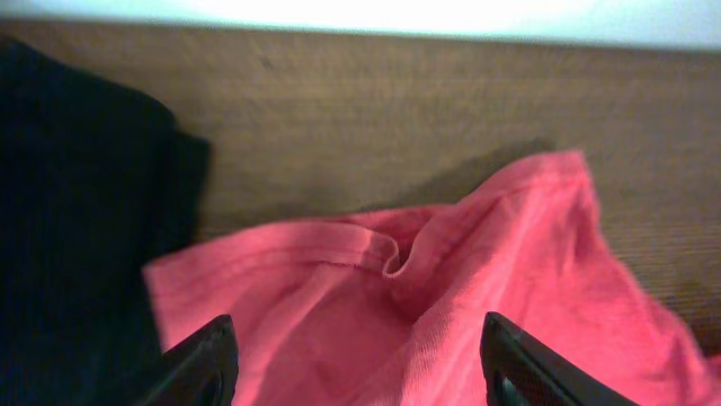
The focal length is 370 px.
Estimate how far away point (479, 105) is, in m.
0.164
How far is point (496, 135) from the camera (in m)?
0.163
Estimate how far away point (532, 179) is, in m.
0.144
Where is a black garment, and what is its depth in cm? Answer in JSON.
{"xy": [104, 169], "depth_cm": 11.9}
